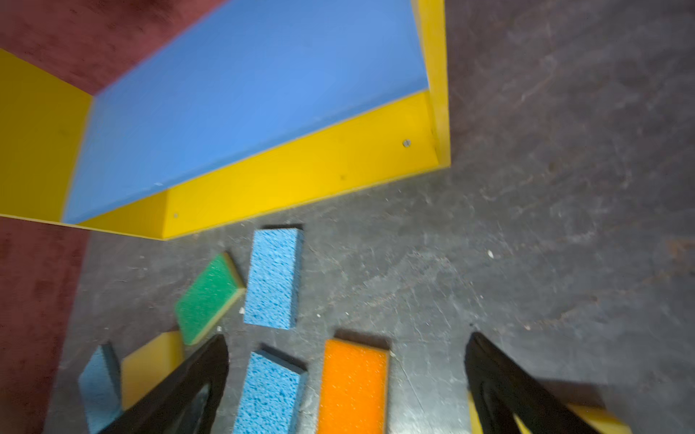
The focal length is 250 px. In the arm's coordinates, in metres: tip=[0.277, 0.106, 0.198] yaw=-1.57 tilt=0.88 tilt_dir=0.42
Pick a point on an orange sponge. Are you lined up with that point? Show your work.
Orange sponge: pixel (356, 365)
Spot straight below the gripper: (420, 315)
Offset right in the picture ≈ -0.064 m
Offset up in the picture ≈ -0.045 m
Picture right, in the arm's axes = (cos(yaw), sin(yaw)) = (cos(-1.57), sin(-1.57)) = (0.001, -1.000)
Picture up, in the arm's axes = (-sin(yaw), cos(yaw)) = (1.000, 0.001)
Move = offset right × picture right + offset up × picture up = -0.064 × (0.001, -1.000) + (-0.045) × (1.000, 0.001) = (-0.045, 0.064) m
New position = tip + move = (0.277, 0.106) + (-0.045, 0.064) = (0.232, 0.170) m
Distance to move = √((-0.045)² + 0.064²) = 0.078 m
Lined up (within 0.02 m)? 0.078 ≥ 0.02, so no
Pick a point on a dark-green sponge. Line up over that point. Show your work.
Dark-green sponge: pixel (215, 290)
Spot straight below the gripper: (420, 315)
Offset right in the picture ≈ -0.283 m
Offset up in the picture ≈ 0.026 m
Picture right, in the arm's axes = (cos(yaw), sin(yaw)) = (cos(-1.57), sin(-1.57)) = (0.001, -1.000)
Picture up, in the arm's axes = (-sin(yaw), cos(yaw)) = (1.000, 0.001)
Move = offset right × picture right + offset up × picture up = -0.283 × (0.001, -1.000) + 0.026 × (1.000, 0.001) = (0.026, 0.283) m
New position = tip + move = (0.277, 0.106) + (0.026, 0.283) = (0.303, 0.389) m
Distance to move = √(0.026² + 0.283²) = 0.284 m
Lined up before moving (within 0.02 m)? 0.284 ≥ 0.02, so no
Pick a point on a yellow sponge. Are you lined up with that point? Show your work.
Yellow sponge: pixel (153, 362)
Spot straight below the gripper: (420, 315)
Offset right in the picture ≈ -0.388 m
Offset up in the picture ≈ -0.070 m
Picture right, in the arm's axes = (cos(yaw), sin(yaw)) = (cos(-1.57), sin(-1.57)) = (0.001, -1.000)
Picture up, in the arm's axes = (-sin(yaw), cos(yaw)) = (1.000, 0.001)
Move = offset right × picture right + offset up × picture up = -0.388 × (0.001, -1.000) + (-0.070) × (1.000, 0.001) = (-0.070, 0.388) m
New position = tip + move = (0.277, 0.106) + (-0.070, 0.388) = (0.207, 0.494) m
Distance to move = √((-0.070)² + 0.388²) = 0.394 m
Lined up (within 0.02 m)? 0.394 ≥ 0.02, so no
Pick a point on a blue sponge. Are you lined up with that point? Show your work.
Blue sponge: pixel (276, 255)
Spot straight below the gripper: (420, 315)
Offset right in the picture ≈ -0.179 m
Offset up in the picture ≈ 0.068 m
Picture right, in the arm's axes = (cos(yaw), sin(yaw)) = (cos(-1.57), sin(-1.57)) = (0.001, -1.000)
Picture up, in the arm's axes = (-sin(yaw), cos(yaw)) = (1.000, 0.001)
Move = offset right × picture right + offset up × picture up = -0.179 × (0.001, -1.000) + 0.068 × (1.000, 0.001) = (0.068, 0.179) m
New position = tip + move = (0.277, 0.106) + (0.068, 0.179) = (0.345, 0.285) m
Distance to move = √(0.068² + 0.179²) = 0.191 m
Lined up (within 0.02 m)? 0.191 ≥ 0.02, so no
